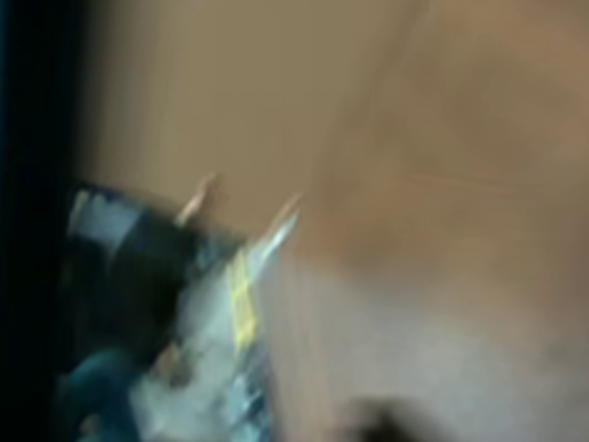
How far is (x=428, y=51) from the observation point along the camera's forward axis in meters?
0.803

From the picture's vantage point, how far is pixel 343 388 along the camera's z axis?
0.683 meters

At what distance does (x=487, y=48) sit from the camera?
69.6 centimetres

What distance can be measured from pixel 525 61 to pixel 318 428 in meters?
0.335

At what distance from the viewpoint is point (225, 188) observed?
912 millimetres

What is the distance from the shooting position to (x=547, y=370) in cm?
48.9

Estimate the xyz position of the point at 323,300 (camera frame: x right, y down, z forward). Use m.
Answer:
(0.024, 0.073, 0.781)

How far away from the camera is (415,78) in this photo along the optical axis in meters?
0.799

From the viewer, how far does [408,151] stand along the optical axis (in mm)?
753

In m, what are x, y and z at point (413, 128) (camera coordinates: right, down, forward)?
(0.106, -0.086, 0.762)

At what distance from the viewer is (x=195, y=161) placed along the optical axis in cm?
89.1

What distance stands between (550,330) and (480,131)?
8.00 inches

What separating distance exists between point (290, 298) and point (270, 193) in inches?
5.33

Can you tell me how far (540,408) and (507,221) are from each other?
0.464ft

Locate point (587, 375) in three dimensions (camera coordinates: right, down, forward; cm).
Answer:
(15.2, 8.0, 46.1)

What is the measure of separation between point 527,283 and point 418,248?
0.465 feet

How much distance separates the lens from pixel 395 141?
2.564ft

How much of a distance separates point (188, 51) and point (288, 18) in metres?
0.111
